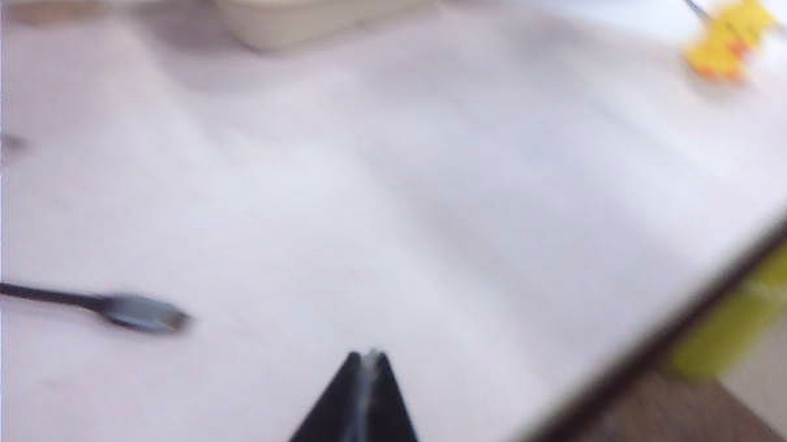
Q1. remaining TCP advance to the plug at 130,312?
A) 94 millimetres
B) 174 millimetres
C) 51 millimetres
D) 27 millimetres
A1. A)

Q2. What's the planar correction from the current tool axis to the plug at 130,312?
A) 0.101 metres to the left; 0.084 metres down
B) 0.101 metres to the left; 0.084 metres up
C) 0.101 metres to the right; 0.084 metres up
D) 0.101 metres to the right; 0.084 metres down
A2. A)

